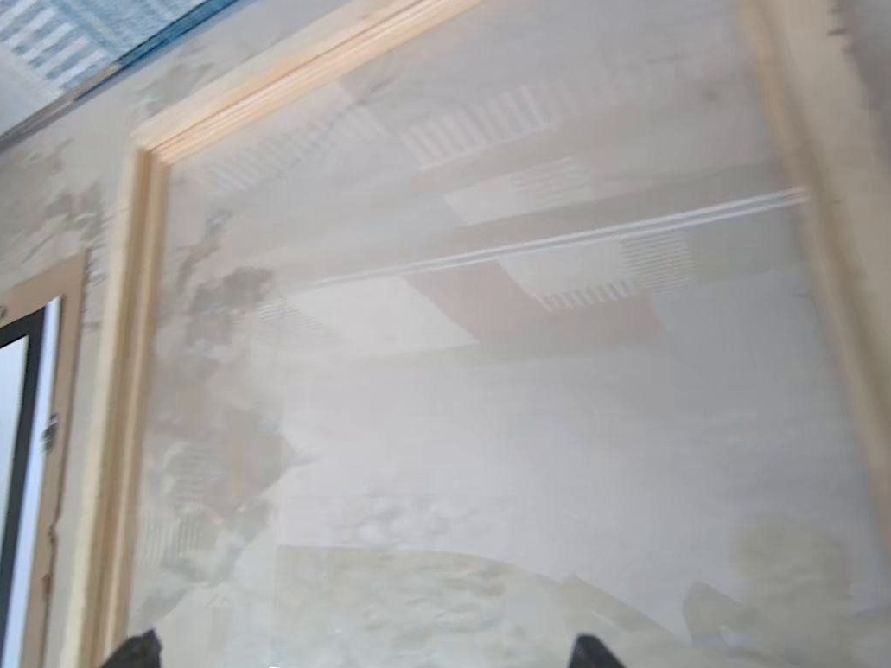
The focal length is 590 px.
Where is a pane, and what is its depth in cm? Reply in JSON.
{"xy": [499, 431], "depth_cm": 21.0}
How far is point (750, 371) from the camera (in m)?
0.173
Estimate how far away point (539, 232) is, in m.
0.221
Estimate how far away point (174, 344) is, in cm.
32.1
